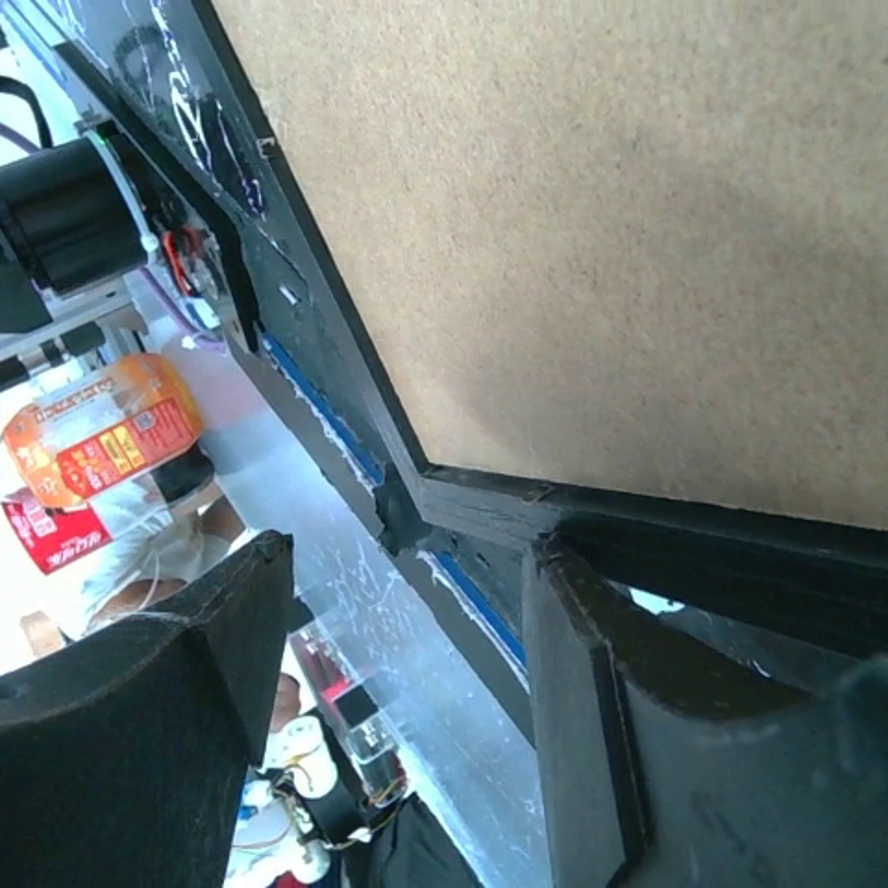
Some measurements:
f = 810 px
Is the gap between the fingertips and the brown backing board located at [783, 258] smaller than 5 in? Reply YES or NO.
YES

